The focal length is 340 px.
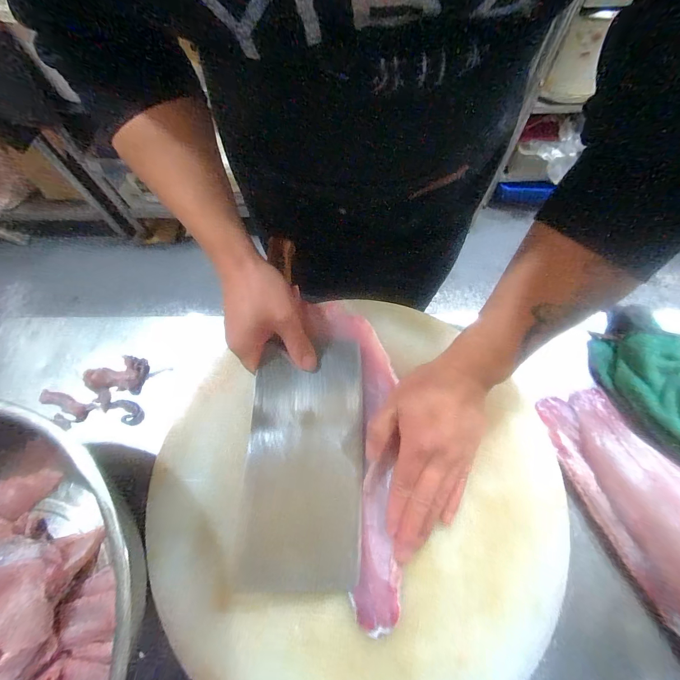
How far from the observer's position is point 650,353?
1.212ft

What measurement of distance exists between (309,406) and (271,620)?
0.614 feet

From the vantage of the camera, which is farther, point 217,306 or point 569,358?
point 217,306

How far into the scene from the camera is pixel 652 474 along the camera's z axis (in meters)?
0.333

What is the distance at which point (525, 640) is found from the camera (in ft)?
0.912

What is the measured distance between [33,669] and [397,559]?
33.6 centimetres

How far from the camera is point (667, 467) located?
335 mm

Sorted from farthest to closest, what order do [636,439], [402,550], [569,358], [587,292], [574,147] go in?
[574,147], [569,358], [636,439], [402,550], [587,292]

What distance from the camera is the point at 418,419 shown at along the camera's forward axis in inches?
11.81

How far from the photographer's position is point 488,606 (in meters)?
0.292

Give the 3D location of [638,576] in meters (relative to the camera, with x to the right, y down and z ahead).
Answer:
(0.277, 0.220, 0.313)

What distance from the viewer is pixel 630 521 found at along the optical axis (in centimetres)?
32.3

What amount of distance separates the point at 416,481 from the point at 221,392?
0.229m

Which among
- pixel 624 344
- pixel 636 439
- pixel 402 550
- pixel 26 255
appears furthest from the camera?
pixel 26 255

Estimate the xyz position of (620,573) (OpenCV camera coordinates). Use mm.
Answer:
(267, 223, 322)

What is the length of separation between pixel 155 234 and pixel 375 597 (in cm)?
157.9

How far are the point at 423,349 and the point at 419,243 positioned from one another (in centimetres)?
15.8

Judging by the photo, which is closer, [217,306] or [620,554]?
[620,554]

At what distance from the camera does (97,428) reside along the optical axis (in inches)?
16.24

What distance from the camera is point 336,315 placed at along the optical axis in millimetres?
407

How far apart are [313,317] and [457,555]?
28.0 cm

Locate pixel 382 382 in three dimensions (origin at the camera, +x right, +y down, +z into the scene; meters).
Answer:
(0.047, 0.047, 0.374)
